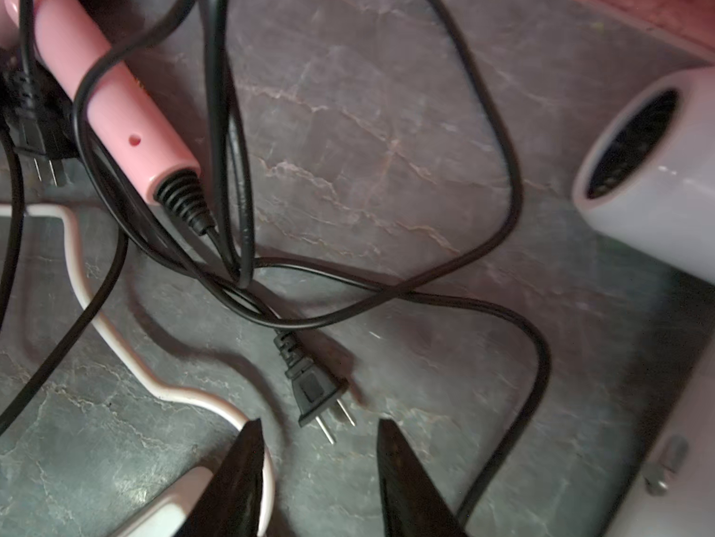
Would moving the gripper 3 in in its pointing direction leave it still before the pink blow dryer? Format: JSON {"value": true}
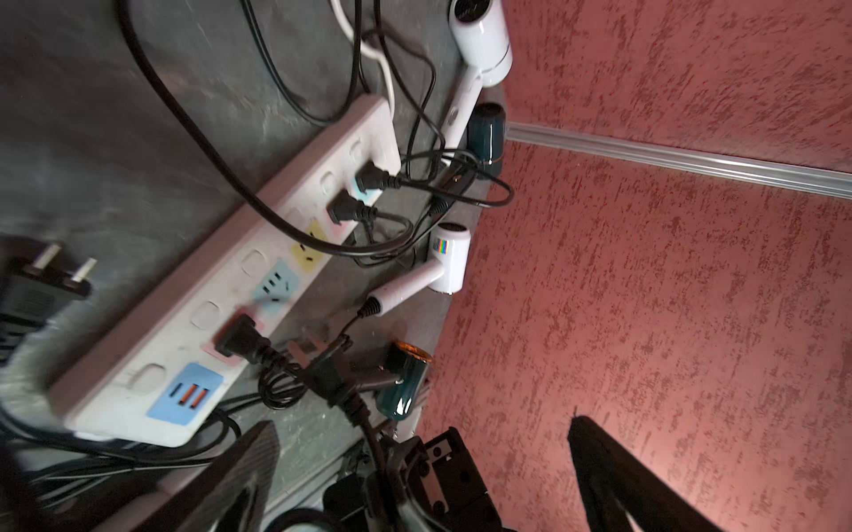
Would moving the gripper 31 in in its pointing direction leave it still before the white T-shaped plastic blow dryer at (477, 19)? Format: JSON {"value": false}
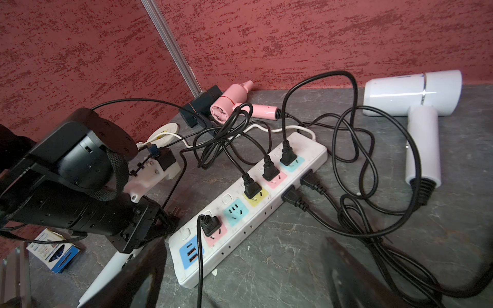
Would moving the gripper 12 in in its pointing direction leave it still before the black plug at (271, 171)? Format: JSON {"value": false}
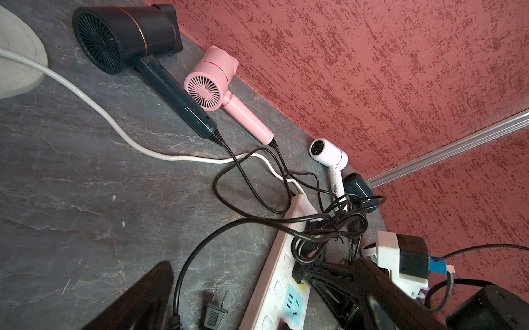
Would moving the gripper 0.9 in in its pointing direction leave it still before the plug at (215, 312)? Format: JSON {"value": true}
